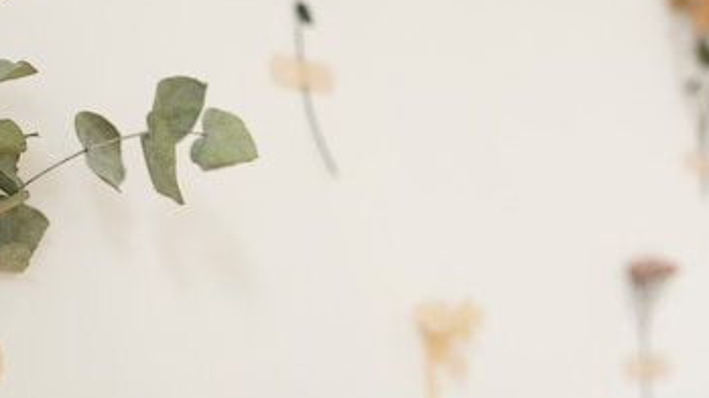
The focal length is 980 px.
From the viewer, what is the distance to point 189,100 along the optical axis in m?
0.84

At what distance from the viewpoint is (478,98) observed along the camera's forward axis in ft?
4.04

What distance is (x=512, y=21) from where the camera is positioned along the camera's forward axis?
1282 millimetres

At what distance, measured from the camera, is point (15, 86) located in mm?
860

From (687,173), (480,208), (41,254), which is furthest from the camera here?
(687,173)

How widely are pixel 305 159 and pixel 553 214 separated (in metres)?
0.39

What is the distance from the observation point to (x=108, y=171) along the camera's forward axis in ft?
2.74

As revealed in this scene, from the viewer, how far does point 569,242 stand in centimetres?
129

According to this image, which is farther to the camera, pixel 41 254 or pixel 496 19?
pixel 496 19

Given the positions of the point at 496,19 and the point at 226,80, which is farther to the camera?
the point at 496,19

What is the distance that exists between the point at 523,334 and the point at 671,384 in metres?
0.28

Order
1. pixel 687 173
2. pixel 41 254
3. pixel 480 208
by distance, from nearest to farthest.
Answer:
pixel 41 254, pixel 480 208, pixel 687 173

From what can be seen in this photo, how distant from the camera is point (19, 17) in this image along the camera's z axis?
873 mm

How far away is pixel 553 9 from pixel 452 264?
1.33 ft

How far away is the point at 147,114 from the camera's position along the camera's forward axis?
0.90 m

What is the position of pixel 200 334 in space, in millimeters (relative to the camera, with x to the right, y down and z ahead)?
(-149, 130, 960)

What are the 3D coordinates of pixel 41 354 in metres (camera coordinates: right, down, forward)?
(-0.27, 0.13, 0.86)

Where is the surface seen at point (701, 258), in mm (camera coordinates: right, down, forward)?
(512, 88, 1433)

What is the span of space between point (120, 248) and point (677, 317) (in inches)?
32.7

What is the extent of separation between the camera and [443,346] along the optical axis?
3.74ft

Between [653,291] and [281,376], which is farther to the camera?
[653,291]

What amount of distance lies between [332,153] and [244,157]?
27cm

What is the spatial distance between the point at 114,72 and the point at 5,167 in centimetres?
17
